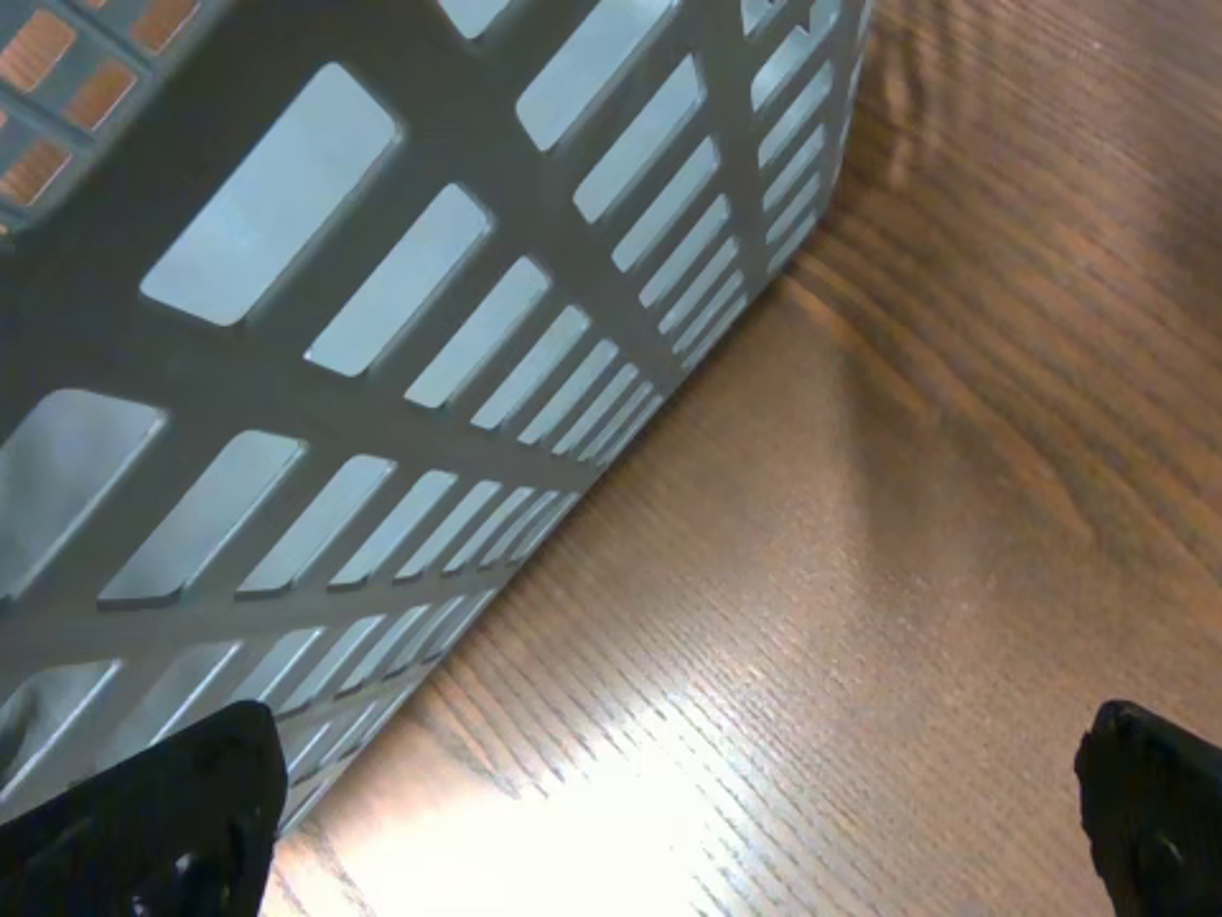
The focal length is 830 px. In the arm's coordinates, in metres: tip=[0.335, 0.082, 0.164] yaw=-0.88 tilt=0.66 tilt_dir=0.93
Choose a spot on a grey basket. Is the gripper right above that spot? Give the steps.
Grey basket: pixel (347, 281)
Going straight down, the gripper lands at: (765, 665)
Error right in the image ≈ -0.029 m
Error up in the image ≈ 0.050 m
Image right, in the arm's axes = (cos(yaw), sin(yaw)) = (cos(-0.88), sin(-0.88)) = (0.637, -0.771)
Image up, in the arm's axes = (-sin(yaw), cos(yaw)) = (0.771, 0.637)
Move = error right × image right + error up × image up = -0.029 × (0.637, -0.771) + 0.050 × (0.771, 0.637) = (0.020, 0.054) m
Target = tip + move = (0.335, 0.082) + (0.020, 0.054) = (0.355, 0.136) m
Distance to move = √(0.020² + 0.054²) = 0.058 m
Lined up (within 0.02 m)? 0.058 ≥ 0.02, so no
